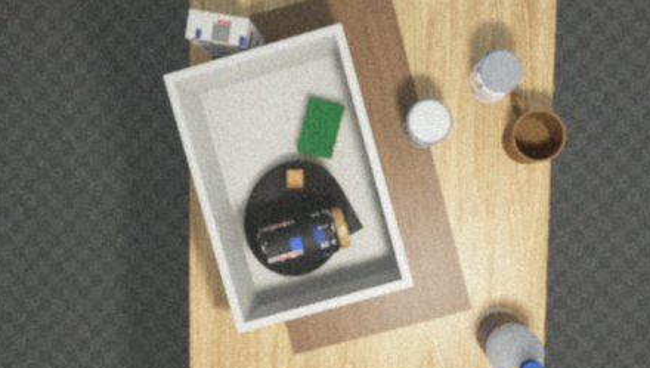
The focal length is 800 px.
camera-to-bottle at (x=510, y=346) distance: 1.1 m
depth at the mug at (x=532, y=133): 1.3 m
nearest pick (point (x=318, y=297), point (x=624, y=311)): Point (x=318, y=297)
depth of the jar at (x=303, y=238): 1.1 m
the jar at (x=303, y=238) → the mug at (x=532, y=133) length: 0.4 m
point (x=297, y=61) depth (from camera): 1.3 m
point (x=424, y=200) depth estimate: 1.3 m
